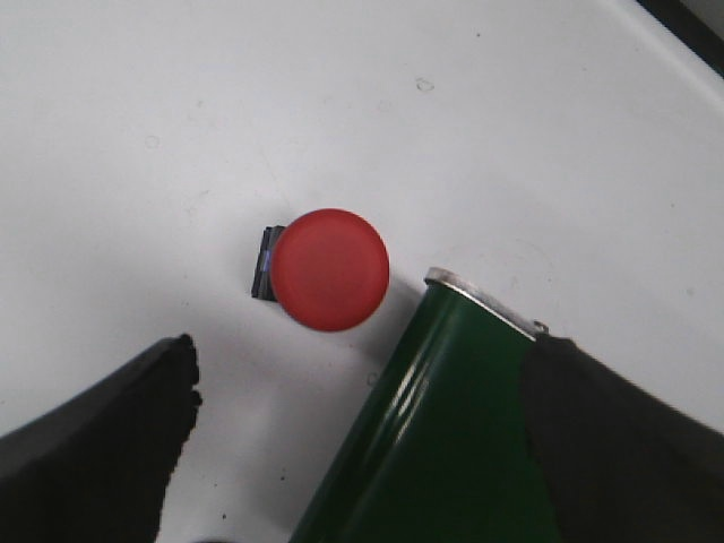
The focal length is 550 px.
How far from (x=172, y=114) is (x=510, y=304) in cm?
17.8

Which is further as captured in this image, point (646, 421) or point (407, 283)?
point (407, 283)

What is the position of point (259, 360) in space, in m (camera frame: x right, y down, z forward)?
(-0.044, 0.048, 0.237)

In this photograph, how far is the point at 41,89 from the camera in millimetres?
222

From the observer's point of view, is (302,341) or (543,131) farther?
(543,131)

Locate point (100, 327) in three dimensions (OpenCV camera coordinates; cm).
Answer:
(-10.4, 3.2, 22.1)

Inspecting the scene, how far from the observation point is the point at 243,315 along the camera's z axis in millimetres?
236

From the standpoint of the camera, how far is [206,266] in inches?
9.21

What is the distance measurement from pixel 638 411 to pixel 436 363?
0.346 feet

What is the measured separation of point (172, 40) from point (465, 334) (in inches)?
6.77

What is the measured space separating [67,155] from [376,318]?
5.69 inches

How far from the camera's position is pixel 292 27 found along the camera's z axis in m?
0.25

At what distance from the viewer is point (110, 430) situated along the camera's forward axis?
0.08 metres

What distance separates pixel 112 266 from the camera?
0.22 metres

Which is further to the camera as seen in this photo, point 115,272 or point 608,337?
point 608,337

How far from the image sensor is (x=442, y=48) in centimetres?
27.2

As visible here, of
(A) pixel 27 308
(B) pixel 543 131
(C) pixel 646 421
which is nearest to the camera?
(C) pixel 646 421

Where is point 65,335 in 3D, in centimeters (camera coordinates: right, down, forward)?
(-11.6, 3.5, 21.8)

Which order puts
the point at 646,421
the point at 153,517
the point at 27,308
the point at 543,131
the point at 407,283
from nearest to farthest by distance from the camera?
the point at 646,421 < the point at 153,517 < the point at 27,308 < the point at 407,283 < the point at 543,131

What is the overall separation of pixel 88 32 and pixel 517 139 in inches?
7.84

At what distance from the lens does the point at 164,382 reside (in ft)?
0.34

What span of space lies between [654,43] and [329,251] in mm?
245

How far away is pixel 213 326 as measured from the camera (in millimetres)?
233
